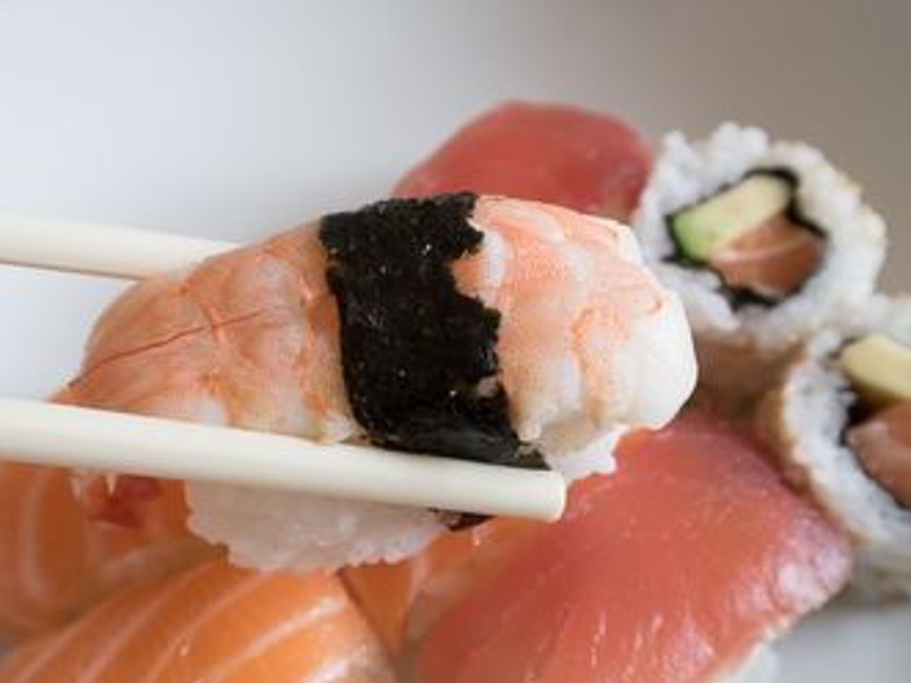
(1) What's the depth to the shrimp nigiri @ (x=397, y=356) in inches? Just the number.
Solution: 8.9
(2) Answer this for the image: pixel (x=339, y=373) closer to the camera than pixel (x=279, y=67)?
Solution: Yes
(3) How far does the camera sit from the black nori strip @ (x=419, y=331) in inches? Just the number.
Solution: 9.0
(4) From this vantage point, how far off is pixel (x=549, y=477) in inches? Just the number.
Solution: 9.3
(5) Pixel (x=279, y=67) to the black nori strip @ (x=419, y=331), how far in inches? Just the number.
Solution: 4.1
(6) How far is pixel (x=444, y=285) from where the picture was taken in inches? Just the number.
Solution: 9.0
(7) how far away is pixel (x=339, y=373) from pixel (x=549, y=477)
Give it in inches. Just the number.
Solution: 1.0
